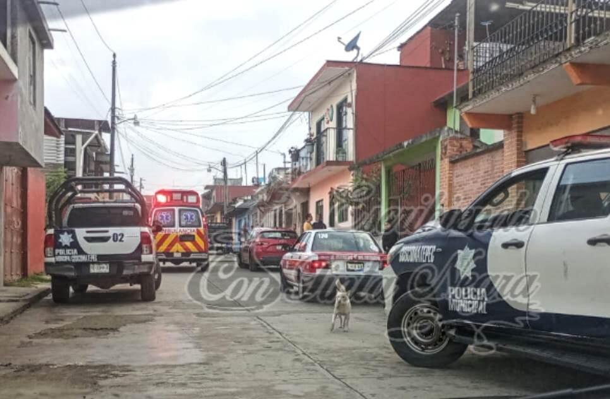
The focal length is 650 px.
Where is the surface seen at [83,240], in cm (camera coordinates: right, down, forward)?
(-394, 74, 1161)

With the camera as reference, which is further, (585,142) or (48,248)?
(48,248)

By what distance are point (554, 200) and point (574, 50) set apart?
4.51 meters

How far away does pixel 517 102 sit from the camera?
447 inches

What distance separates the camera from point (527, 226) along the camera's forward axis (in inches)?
212

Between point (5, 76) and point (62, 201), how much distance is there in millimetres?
3359

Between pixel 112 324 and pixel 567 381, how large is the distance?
635cm

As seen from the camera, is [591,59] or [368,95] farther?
[368,95]

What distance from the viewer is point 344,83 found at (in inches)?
926

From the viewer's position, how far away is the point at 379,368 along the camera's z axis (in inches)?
256

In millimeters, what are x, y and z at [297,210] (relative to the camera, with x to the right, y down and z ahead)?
(-366, 557, 32875)

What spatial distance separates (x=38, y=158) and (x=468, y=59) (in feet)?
30.2

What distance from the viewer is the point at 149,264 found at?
39.0ft

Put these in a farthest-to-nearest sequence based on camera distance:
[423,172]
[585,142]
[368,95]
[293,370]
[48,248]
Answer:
[368,95] > [423,172] > [48,248] > [293,370] > [585,142]

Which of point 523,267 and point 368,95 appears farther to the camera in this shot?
point 368,95

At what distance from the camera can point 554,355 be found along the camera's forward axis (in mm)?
4957

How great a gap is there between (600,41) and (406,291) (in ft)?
14.4

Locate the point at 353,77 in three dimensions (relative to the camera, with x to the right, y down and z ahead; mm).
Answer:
(1687, -4213, 22469)

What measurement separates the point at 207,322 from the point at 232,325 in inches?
20.4

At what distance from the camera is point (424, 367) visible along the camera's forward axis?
257 inches

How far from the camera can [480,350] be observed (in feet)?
24.1

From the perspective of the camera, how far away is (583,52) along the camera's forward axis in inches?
344

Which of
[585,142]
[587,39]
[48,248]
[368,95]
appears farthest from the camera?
[368,95]
